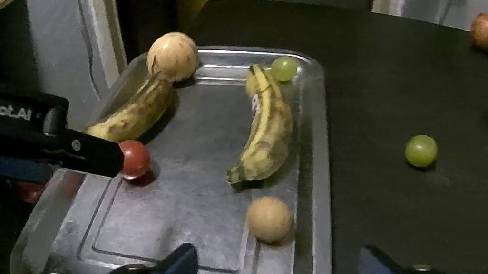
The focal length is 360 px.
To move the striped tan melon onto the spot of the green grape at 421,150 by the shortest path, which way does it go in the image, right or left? right
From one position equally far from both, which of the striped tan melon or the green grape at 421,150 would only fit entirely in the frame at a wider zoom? the striped tan melon
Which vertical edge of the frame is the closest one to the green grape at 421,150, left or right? right
